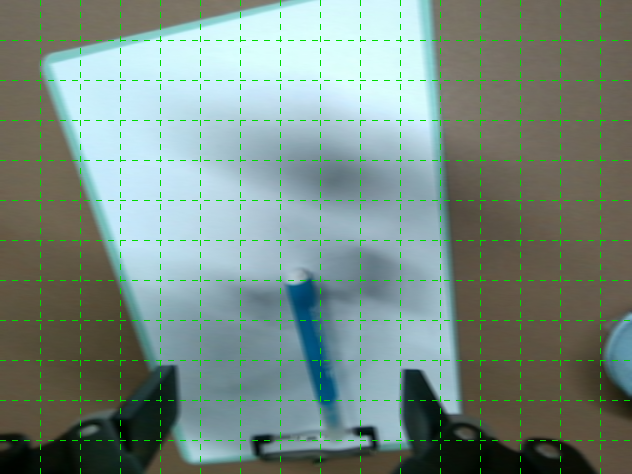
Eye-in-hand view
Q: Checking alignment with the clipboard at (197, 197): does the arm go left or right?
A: left
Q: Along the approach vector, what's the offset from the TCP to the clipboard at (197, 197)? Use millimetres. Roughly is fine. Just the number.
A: 86
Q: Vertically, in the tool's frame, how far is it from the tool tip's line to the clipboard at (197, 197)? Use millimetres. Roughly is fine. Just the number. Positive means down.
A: -76
